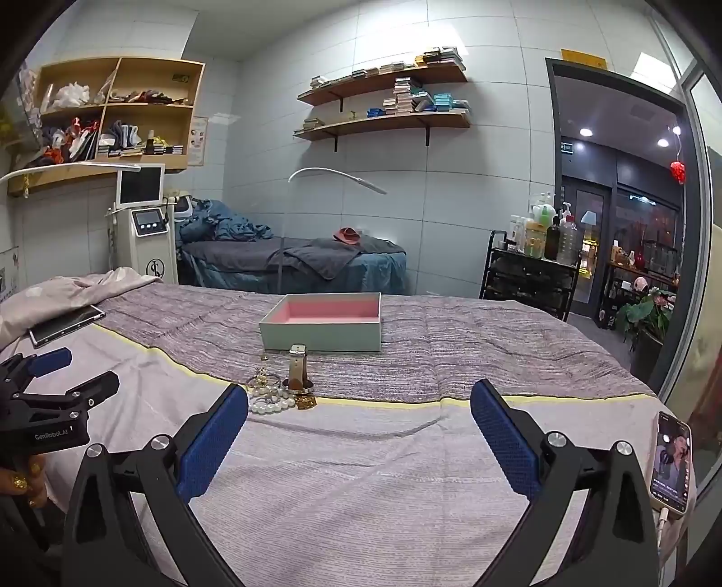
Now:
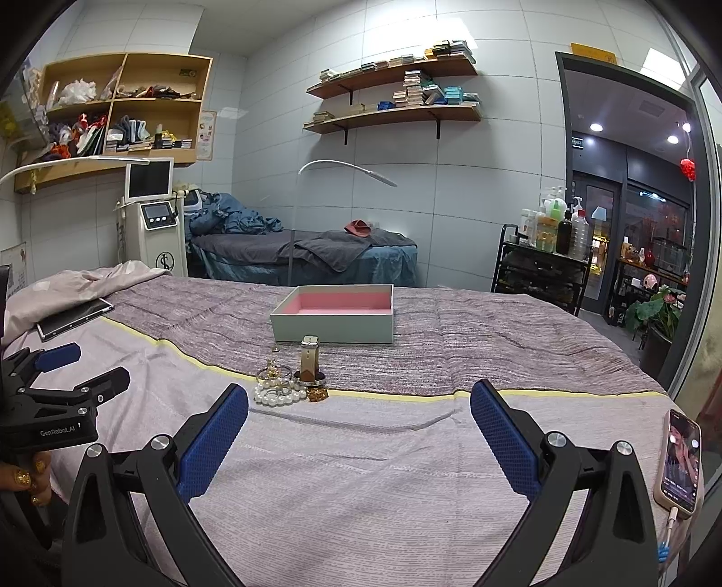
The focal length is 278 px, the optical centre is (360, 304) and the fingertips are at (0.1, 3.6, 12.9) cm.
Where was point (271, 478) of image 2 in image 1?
[262, 484]
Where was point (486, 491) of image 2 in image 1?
[473, 496]
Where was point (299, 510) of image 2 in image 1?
[289, 516]
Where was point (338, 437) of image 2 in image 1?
[326, 444]
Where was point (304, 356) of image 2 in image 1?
[292, 364]
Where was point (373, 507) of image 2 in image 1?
[361, 512]
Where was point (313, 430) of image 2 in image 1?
[302, 437]
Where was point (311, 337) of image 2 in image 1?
[299, 346]
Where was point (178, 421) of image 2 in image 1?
[171, 426]
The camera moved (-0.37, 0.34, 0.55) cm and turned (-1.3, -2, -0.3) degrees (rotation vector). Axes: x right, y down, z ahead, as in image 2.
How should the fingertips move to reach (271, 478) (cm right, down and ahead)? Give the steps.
In image 1: (262, 484)
Lens distortion: too large to triangulate
Estimated depth ≈ 18.4 cm
Right of the camera ≈ -7.2 cm
Down from the camera ≈ 14.1 cm
Offset = (right, down, depth) − fingertips = (-7.2, 14.1, 18.4) − (0.1, 3.6, 12.9) = (-7.3, 10.5, 5.5) cm
Between the fingers? no
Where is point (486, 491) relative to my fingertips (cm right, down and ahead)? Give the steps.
In image 1: (473, 496)
Lens distortion: too large to triangulate
Estimated depth ≈ 15.9 cm
Right of the camera ≈ 9.6 cm
Down from the camera ≈ 14.3 cm
Offset = (right, down, depth) − fingertips = (9.6, 14.3, 15.9) − (0.1, 3.6, 12.9) = (9.5, 10.7, 3.0) cm
Between the fingers? no
